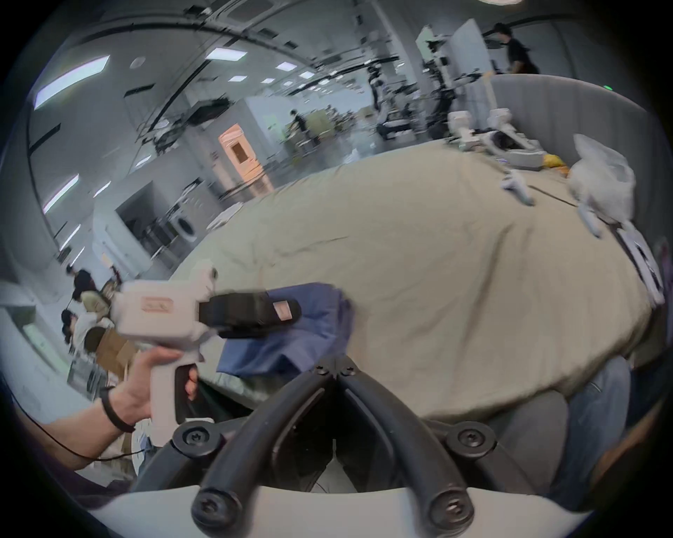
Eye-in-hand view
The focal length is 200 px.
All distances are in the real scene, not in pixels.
[request] Quick check: how far is the point at (511, 267) from the point at (335, 158)?
[reply] ~413.9 cm
[request] I'm wondering how far the point at (371, 267) is from the point at (303, 212).
[reply] ~41.5 cm
[request] Guess how far the point at (511, 267) is from the lens.
[reply] ~24.2 cm
[request] what is distance of the point at (319, 225) to the camera
[reply] ~56.0 cm
[request] What's the range from the camera to the point at (303, 212)?
[reply] ~68.1 cm
[request] Which is nearer to the camera, would you say: the point at (417, 306) or the point at (335, 158)?
[reply] the point at (417, 306)
[request] Verify: the point at (386, 178) has smaller depth from the camera than the point at (371, 267).
[reply] no
[request] What's the as-the-crow-flies distance from the point at (417, 306) to the point at (386, 178)?
[reply] ~53.8 cm
